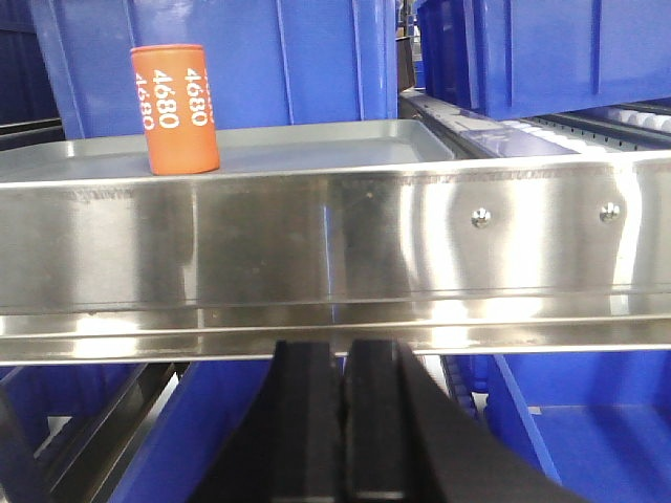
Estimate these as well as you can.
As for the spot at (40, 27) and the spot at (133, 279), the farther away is the spot at (40, 27).
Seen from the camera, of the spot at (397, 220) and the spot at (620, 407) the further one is the spot at (620, 407).
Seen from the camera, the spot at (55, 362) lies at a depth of 11 in.
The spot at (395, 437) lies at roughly 3 in from the camera.
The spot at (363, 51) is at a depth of 19 in.
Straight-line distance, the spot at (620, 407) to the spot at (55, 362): 37 in.
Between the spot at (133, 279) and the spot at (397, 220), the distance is 5 in.
